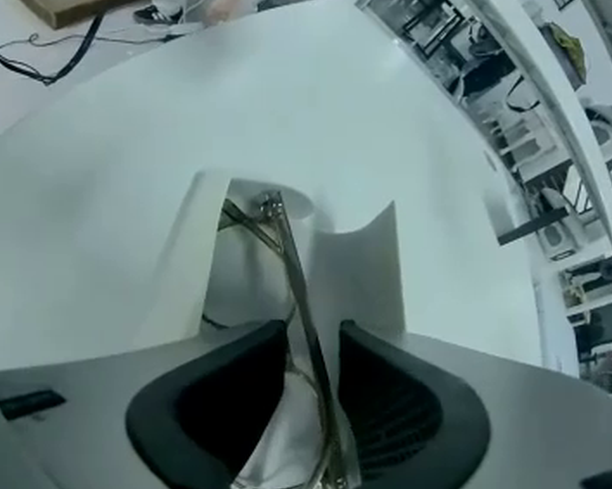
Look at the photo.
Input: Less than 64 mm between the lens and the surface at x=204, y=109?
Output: no
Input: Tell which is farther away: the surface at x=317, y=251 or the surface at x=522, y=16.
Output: the surface at x=522, y=16
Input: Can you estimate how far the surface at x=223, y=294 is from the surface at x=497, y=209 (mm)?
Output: approx. 474 mm
